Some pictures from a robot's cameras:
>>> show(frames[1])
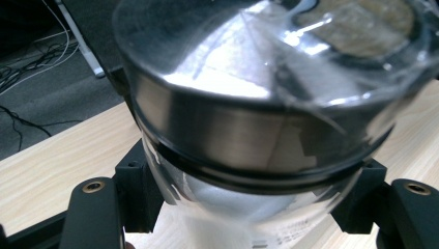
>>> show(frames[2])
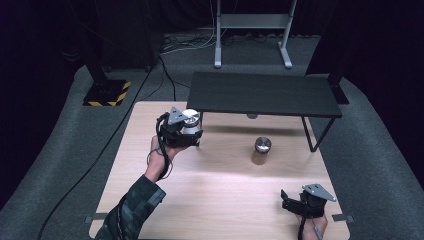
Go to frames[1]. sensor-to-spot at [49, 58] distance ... 6 feet.
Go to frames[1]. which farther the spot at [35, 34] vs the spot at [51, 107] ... The spot at [35, 34].
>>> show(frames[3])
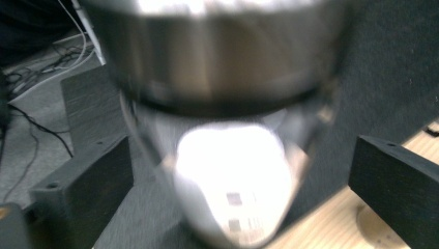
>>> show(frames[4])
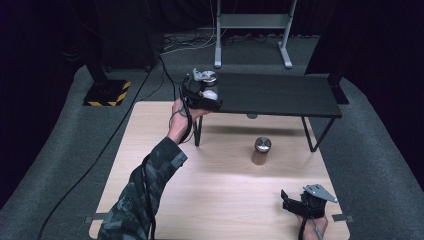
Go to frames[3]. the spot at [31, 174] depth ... 4 feet.
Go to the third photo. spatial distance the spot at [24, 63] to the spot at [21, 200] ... 5 feet.
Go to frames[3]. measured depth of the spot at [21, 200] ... 4 feet.
